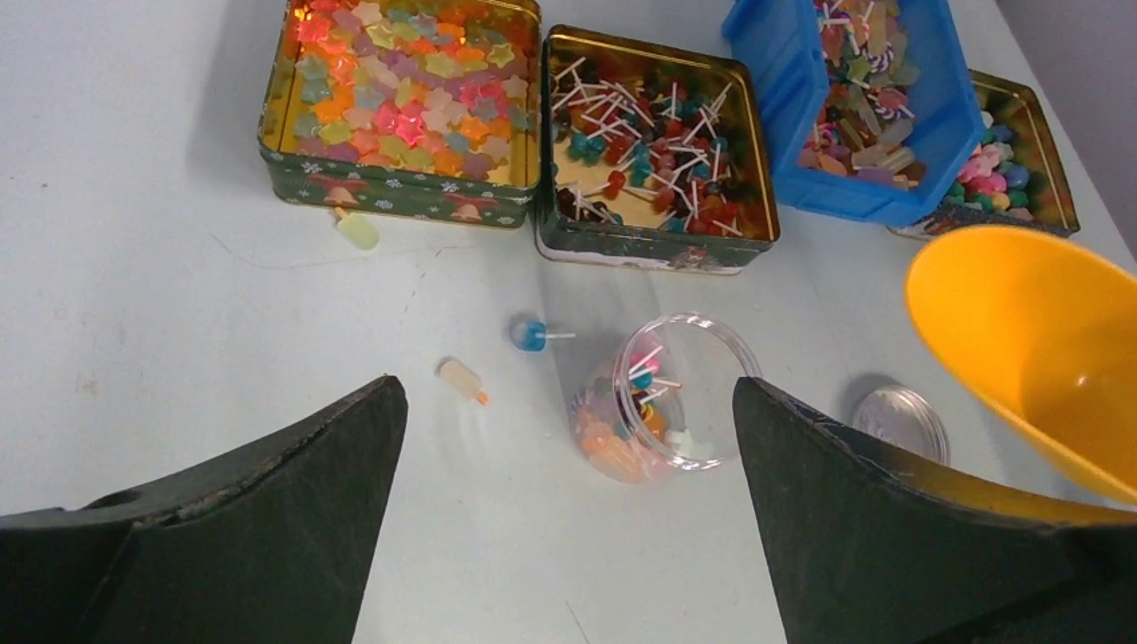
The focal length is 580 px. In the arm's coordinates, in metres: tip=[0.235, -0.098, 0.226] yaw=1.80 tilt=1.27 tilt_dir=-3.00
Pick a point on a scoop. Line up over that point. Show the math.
Scoop: at (1021, 302)
Going straight down, the gripper lands at: (469, 483)
Error right in the picture ≈ 0.143 m
Error up in the picture ≈ 0.033 m
Picture right, in the arm's axes = (cos(yaw), sin(yaw)) = (cos(1.80), sin(1.80)) = (-0.227, 0.974)
Picture up, in the arm's axes = (-sin(yaw), cos(yaw)) = (-0.974, -0.227)
Move = error right × picture right + error up × picture up = 0.143 × (-0.227, 0.974) + 0.033 × (-0.974, -0.227) = (-0.065, 0.132) m
Target = tip + move = (0.235, -0.098) + (-0.065, 0.132) = (0.170, 0.034) m
Length of the move = √((-0.065)² + 0.132²) = 0.147 m
Lined up to begin with (within 0.02 m)? 0.147 ≥ 0.02, so no
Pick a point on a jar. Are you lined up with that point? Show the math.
Jar: at (653, 403)
Going straight down, the gripper lands at: (469, 483)
Error right in the picture ≈ 0.118 m
Error up in the picture ≈ 0.055 m
Picture right, in the arm's axes = (cos(yaw), sin(yaw)) = (cos(1.80), sin(1.80)) = (-0.227, 0.974)
Picture up, in the arm's axes = (-sin(yaw), cos(yaw)) = (-0.974, -0.227)
Move = error right × picture right + error up × picture up = 0.118 × (-0.227, 0.974) + 0.055 × (-0.974, -0.227) = (-0.080, 0.102) m
Target = tip + move = (0.235, -0.098) + (-0.080, 0.102) = (0.155, 0.004) m
Length of the move = √((-0.080)² + 0.102²) = 0.130 m
Lined up (within 0.02 m)? 0.130 ≥ 0.02, so no
